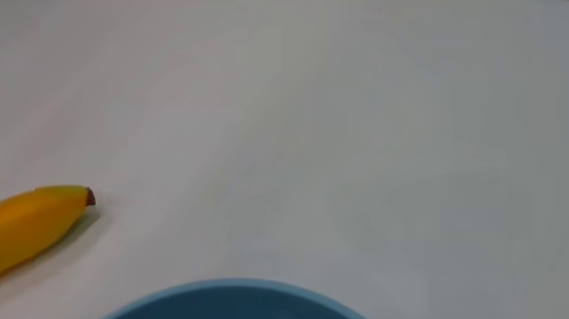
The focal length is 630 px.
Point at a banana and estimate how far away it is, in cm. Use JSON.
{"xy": [13, 230], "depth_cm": 35.0}
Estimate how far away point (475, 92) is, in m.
0.407
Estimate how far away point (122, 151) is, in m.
0.435
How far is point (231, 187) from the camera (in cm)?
38.9
